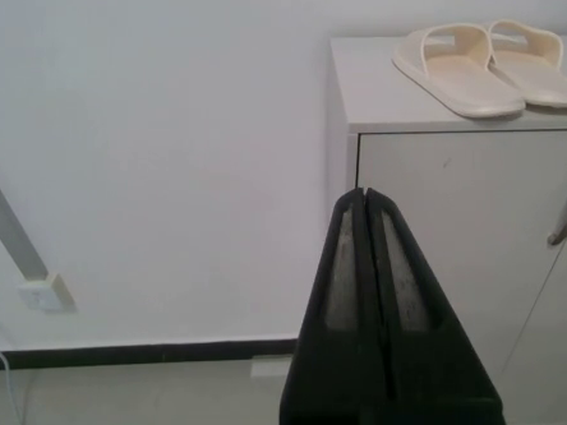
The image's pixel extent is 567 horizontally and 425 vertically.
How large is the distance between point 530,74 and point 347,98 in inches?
6.91

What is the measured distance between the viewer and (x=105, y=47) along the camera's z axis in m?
0.558

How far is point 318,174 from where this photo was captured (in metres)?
0.654

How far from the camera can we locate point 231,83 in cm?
58.1

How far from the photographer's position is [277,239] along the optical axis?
73.4cm

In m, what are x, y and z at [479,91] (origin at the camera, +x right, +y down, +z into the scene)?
(0.169, -0.106, 0.345)

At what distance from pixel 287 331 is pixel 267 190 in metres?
0.361

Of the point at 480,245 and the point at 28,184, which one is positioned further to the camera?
the point at 28,184

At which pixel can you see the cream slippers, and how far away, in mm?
(489, 64), 390 mm

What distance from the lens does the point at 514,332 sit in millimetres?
508

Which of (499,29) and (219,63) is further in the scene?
(219,63)

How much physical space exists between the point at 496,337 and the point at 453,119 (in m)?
0.336

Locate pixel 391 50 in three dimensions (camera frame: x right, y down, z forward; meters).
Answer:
(0.128, -0.193, 0.484)

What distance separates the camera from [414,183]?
361 millimetres

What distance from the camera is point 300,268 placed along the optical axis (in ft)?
2.551

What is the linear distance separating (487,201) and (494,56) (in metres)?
0.145

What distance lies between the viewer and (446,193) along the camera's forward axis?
14.52 inches

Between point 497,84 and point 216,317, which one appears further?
point 216,317
